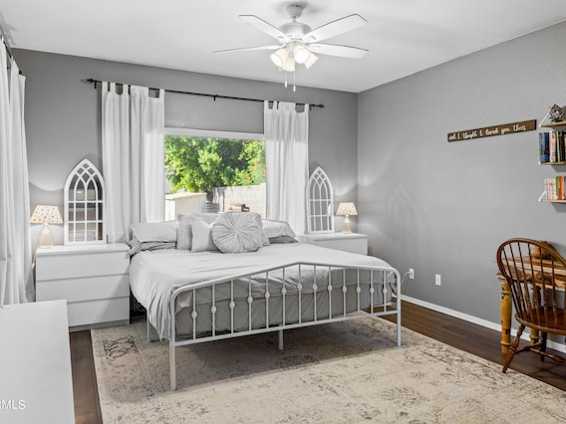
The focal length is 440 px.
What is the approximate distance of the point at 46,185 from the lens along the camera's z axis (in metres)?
4.12

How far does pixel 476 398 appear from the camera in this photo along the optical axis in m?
2.59

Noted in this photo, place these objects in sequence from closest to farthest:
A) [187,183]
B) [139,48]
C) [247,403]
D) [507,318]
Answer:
[247,403] < [507,318] < [139,48] < [187,183]

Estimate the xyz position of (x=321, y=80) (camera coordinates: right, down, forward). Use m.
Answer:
(0.45, -1.54, 5.12)

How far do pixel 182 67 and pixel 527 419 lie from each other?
4163 mm

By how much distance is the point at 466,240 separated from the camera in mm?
4280

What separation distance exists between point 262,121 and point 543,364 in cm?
361

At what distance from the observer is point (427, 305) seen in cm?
472

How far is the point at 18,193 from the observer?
134 inches

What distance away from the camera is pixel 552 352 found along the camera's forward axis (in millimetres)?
3441

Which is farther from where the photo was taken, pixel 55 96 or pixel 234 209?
pixel 234 209

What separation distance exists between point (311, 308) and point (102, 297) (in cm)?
193

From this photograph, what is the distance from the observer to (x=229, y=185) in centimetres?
506

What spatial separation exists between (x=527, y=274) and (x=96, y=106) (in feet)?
13.4

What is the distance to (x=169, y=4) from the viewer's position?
10.1ft

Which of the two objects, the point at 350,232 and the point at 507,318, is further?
the point at 350,232

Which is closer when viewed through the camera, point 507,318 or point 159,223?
point 507,318

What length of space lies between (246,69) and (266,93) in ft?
1.83

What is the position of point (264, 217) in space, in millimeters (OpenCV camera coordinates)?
(-220, 65, 5211)

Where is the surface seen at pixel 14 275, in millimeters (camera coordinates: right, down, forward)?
(-2002, 472, 3228)

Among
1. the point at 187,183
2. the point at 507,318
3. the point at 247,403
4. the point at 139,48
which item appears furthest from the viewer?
the point at 187,183

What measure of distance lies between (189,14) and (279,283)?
210cm

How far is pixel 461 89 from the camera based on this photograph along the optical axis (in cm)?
431
